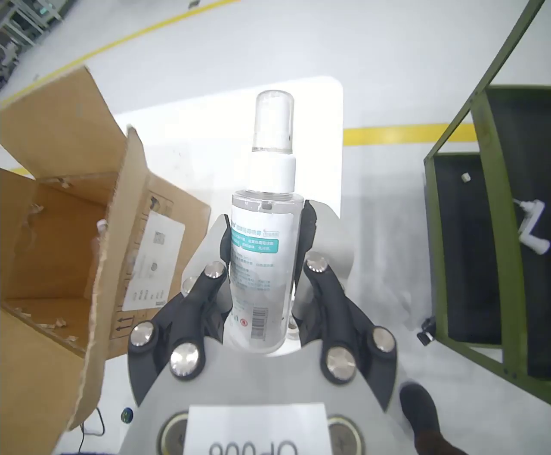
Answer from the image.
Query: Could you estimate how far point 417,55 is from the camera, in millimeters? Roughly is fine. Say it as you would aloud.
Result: nine hundred ninety-one millimetres
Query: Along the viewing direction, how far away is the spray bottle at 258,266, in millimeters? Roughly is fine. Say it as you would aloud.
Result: one hundred one millimetres
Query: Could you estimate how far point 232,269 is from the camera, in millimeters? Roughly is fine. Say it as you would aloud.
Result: one hundred eleven millimetres
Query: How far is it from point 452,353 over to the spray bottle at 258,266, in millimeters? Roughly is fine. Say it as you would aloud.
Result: one thousand twenty-three millimetres
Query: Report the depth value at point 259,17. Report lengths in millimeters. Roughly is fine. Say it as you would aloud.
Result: one thousand three hundred eighty-nine millimetres
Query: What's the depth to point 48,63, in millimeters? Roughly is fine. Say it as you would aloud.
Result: two thousand three hundred sixty-nine millimetres
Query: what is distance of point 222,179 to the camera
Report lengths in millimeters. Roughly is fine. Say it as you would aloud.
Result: four hundred eighteen millimetres
